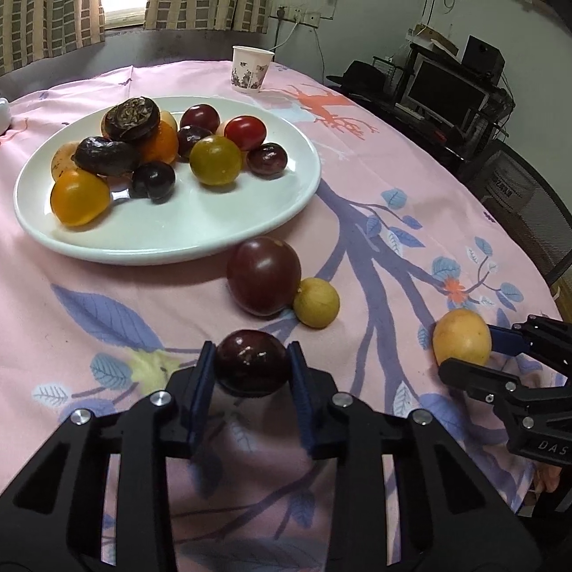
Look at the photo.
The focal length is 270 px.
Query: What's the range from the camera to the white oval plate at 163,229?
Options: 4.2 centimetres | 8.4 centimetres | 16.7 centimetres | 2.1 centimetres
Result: 16.7 centimetres
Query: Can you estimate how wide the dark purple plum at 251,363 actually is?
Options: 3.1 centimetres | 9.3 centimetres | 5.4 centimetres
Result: 3.1 centimetres
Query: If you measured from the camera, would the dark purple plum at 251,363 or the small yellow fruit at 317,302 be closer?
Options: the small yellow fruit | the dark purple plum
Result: the dark purple plum
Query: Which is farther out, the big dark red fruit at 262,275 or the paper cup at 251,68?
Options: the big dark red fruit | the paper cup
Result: the paper cup
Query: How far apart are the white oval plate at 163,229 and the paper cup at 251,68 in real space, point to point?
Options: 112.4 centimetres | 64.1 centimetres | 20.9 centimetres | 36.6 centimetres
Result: 36.6 centimetres
